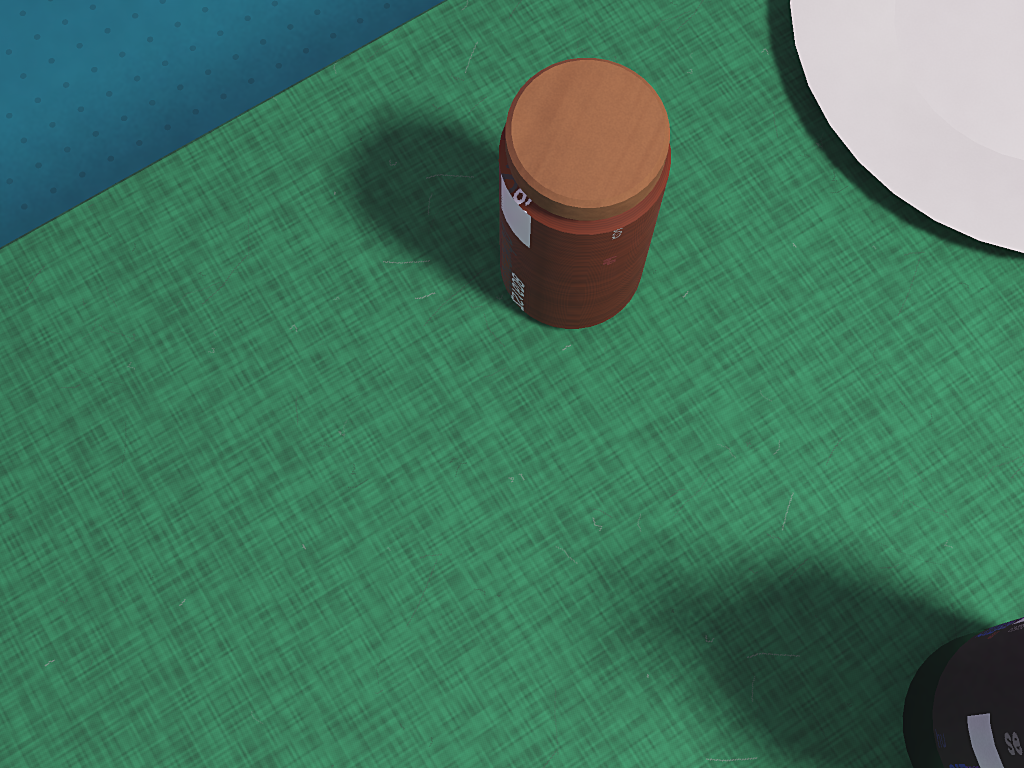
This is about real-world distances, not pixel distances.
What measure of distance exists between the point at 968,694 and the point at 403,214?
301 millimetres

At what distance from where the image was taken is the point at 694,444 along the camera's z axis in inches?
22.70

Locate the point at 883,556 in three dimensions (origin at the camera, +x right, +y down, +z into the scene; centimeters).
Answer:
(15.1, 7.0, 56.4)

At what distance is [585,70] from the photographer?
47.7 centimetres

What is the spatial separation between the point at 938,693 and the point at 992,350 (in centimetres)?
15.9

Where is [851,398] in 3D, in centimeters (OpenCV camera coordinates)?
(14.2, 0.6, 58.2)

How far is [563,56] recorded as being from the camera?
24.60 inches

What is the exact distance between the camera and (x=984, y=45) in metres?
0.62

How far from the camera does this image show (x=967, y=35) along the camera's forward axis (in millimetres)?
624

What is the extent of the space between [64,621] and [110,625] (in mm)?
19

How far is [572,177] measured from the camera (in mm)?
466

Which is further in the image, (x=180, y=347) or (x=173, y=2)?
(x=173, y=2)

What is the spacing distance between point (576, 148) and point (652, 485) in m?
0.16

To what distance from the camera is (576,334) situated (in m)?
0.59

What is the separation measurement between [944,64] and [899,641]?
0.26m

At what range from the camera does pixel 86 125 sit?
5.169 feet

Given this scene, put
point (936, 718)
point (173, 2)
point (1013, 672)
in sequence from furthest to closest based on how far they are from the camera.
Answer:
point (173, 2) > point (936, 718) > point (1013, 672)

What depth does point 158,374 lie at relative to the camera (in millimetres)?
584

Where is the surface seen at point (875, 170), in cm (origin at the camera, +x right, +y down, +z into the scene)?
(15.5, -9.1, 59.1)

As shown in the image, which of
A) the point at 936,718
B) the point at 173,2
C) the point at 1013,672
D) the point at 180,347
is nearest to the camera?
the point at 1013,672

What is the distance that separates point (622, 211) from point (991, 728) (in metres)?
0.21

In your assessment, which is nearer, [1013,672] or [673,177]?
[1013,672]
